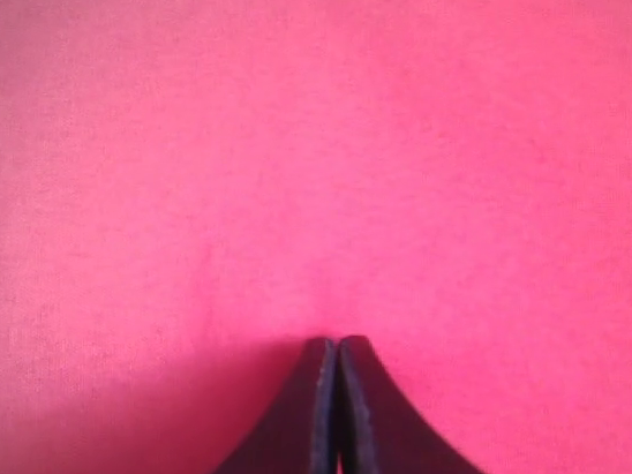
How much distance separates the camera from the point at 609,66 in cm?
11.8

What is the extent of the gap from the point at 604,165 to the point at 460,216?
0.103 ft

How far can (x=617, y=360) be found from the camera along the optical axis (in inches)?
4.44

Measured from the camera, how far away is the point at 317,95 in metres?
0.118

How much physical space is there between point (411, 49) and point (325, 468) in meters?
0.084

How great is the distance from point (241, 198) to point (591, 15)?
83 millimetres

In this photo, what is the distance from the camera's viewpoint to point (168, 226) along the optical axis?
4.56 inches

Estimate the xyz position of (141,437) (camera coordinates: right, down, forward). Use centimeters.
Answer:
(-3.4, 3.9, 11.3)

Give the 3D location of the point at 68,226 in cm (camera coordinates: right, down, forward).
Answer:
(-4.9, -0.2, 11.5)

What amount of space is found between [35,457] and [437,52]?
0.374ft

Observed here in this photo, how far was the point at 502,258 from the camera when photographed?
0.116m

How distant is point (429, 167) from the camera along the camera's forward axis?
0.117 m

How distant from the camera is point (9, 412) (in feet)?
0.371

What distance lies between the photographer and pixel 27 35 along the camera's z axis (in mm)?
119

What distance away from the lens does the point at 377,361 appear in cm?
10.4

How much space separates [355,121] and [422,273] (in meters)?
0.034

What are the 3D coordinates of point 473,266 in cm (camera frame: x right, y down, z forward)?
(3.2, 0.6, 11.6)

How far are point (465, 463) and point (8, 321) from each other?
0.295 feet
